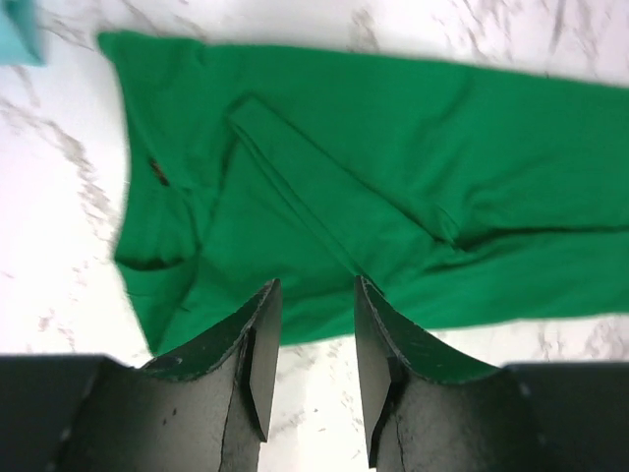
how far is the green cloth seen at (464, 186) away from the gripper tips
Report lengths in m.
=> approx. 0.194 m
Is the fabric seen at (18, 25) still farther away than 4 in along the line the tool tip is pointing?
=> yes
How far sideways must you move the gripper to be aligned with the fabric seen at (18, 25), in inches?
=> 6.0 in left
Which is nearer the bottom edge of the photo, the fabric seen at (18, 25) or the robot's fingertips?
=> the robot's fingertips
